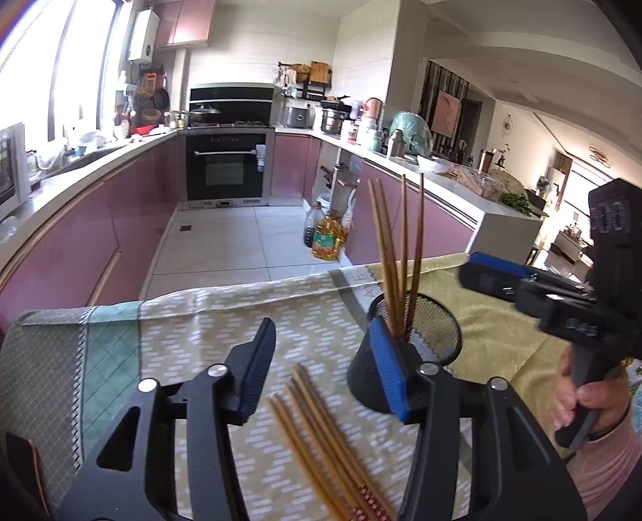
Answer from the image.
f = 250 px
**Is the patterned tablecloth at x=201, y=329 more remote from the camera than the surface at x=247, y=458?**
yes

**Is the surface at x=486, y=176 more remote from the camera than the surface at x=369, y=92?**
no

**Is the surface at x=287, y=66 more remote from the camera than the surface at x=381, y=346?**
yes

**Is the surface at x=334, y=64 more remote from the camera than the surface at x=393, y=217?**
yes

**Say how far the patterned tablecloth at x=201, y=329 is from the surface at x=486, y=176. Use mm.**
The surface at x=486, y=176 lies at a distance from the patterned tablecloth at x=201, y=329 of about 1053 mm.

